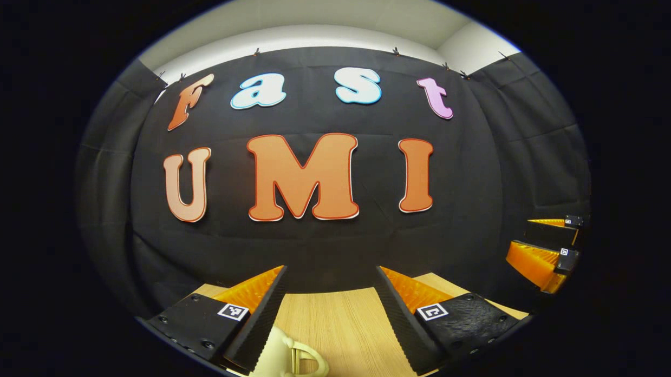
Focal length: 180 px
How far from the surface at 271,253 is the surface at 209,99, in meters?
0.838
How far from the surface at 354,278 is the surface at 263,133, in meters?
0.745
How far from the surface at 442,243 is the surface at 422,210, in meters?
0.249
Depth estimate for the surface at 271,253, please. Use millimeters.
578
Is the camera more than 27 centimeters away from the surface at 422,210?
Yes.
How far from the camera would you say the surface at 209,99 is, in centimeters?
54.3
